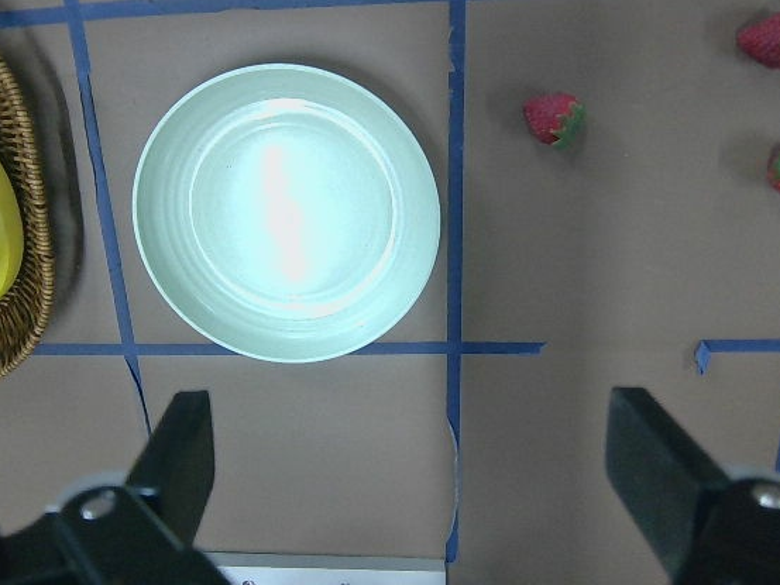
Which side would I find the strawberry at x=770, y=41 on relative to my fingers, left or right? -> right
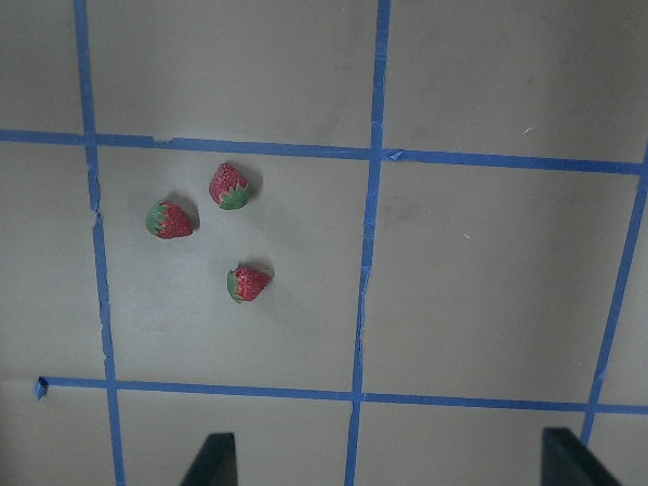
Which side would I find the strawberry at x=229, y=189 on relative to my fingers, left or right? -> left
